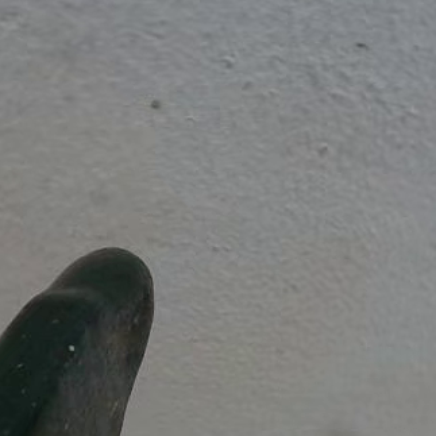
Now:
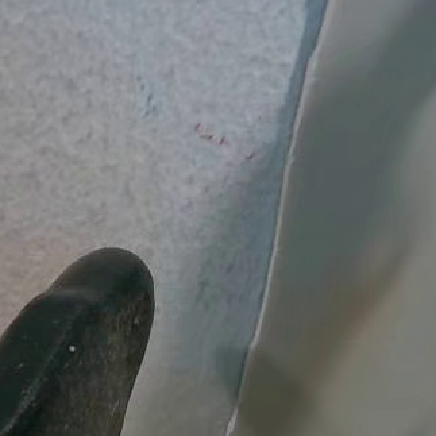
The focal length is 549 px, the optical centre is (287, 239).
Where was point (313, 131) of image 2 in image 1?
out of view
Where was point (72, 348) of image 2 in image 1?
on the gripper
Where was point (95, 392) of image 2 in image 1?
on the gripper
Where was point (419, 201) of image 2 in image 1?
out of view
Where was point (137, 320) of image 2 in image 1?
on the gripper
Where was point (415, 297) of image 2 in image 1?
out of view
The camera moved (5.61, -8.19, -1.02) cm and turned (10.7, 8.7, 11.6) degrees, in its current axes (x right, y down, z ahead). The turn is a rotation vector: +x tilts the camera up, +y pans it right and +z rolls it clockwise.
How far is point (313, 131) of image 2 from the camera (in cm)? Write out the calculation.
Match in image 1: out of view, so can't triangulate
Depth by eye ≈ 13.1 cm
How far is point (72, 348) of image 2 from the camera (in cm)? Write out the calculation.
Match in image 1: it moves with the camera, so can't triangulate
Depth by eye ≈ 6.7 cm
